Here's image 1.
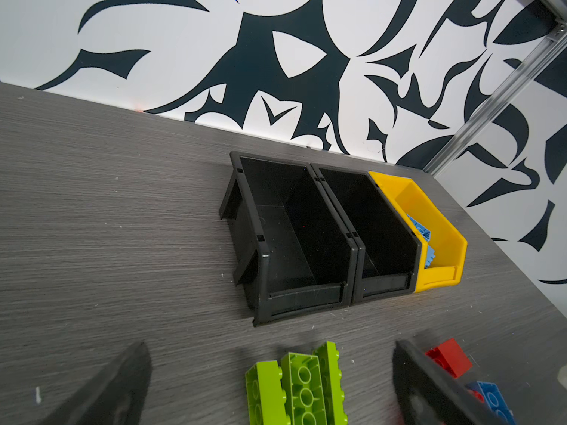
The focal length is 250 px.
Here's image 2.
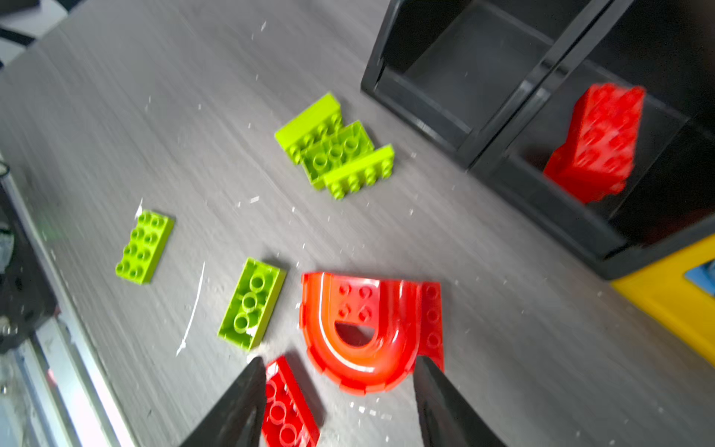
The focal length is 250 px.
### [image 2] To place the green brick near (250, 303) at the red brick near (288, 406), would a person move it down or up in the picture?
Down.

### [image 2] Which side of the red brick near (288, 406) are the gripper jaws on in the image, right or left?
Right.

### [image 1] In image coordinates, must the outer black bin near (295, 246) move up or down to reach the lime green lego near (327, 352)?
Down.

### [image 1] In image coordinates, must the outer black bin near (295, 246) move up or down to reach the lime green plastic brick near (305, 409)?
Down.

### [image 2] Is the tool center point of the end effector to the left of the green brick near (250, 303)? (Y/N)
N.

